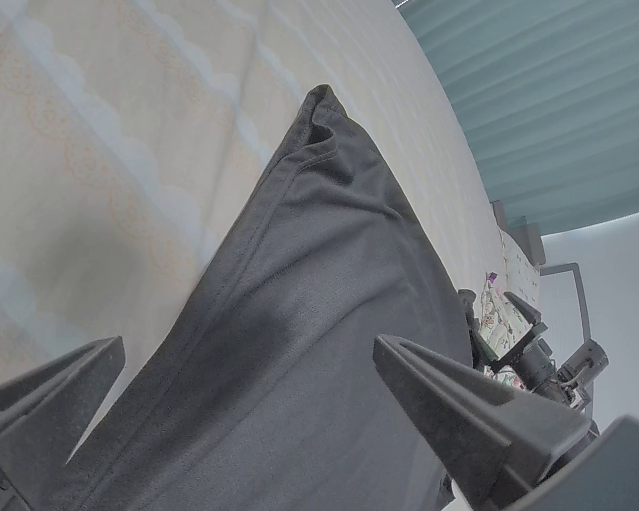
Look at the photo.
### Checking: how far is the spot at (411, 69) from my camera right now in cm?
61.2 cm.

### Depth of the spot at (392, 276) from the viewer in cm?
26.9 cm.

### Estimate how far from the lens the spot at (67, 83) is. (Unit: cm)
7.1 cm.

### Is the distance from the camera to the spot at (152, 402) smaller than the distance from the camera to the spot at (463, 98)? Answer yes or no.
Yes.

